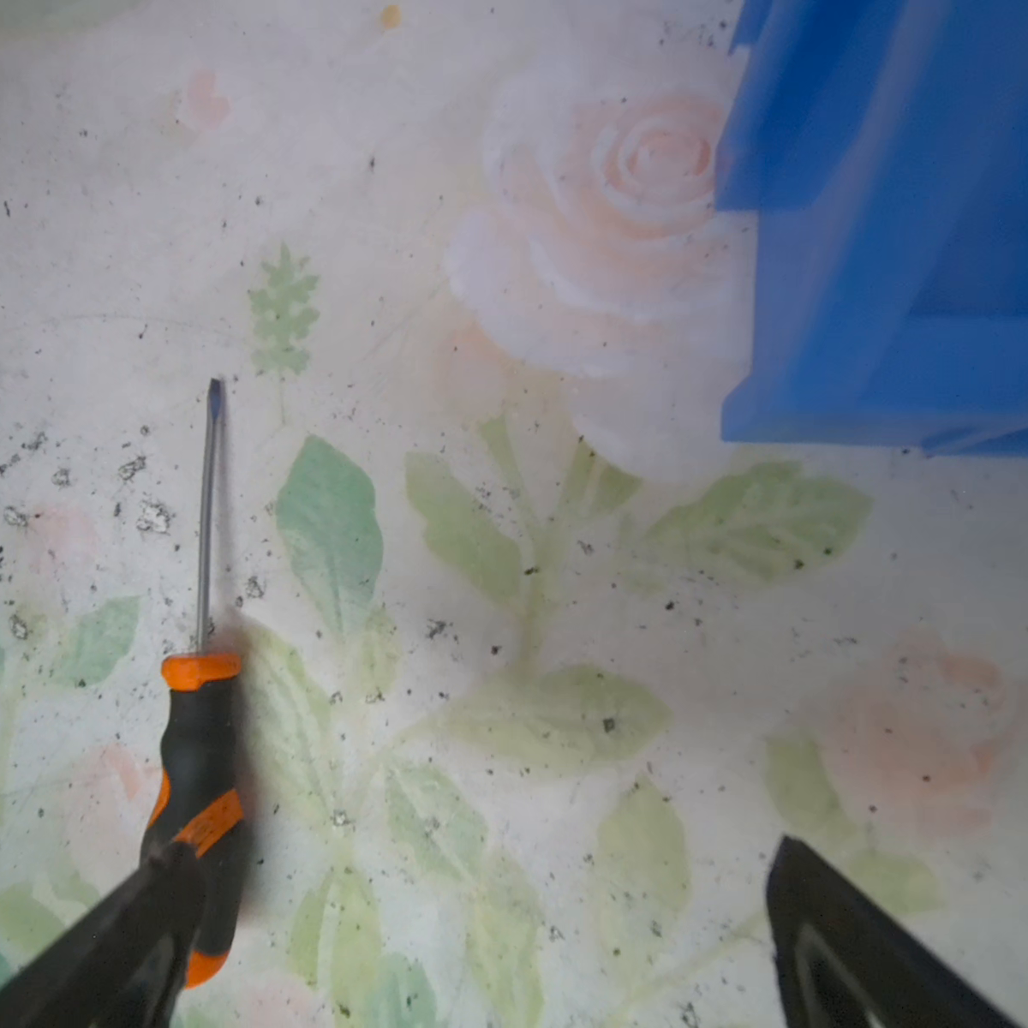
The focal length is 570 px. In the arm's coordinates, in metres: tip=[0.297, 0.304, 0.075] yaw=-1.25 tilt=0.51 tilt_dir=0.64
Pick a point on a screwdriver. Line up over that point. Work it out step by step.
Screwdriver: pixel (198, 815)
Spot straight below the gripper: (516, 742)
Error right in the picture ≈ -0.080 m
Error up in the picture ≈ -0.016 m
Picture right, in the arm's axes = (cos(yaw), sin(yaw)) = (cos(-1.25), sin(-1.25)) = (0.315, -0.949)
Picture up, in the arm's axes = (-sin(yaw), cos(yaw)) = (0.949, 0.315)
Move = error right × picture right + error up × picture up = -0.080 × (0.315, -0.949) + (-0.016) × (0.949, 0.315) = (-0.040, 0.071) m
New position = tip + move = (0.297, 0.304) + (-0.040, 0.071) = (0.257, 0.375) m
Distance to move = √((-0.040)² + 0.071²) = 0.081 m
Lined up before moving (within 0.02 m)? 0.081 ≥ 0.02, so no
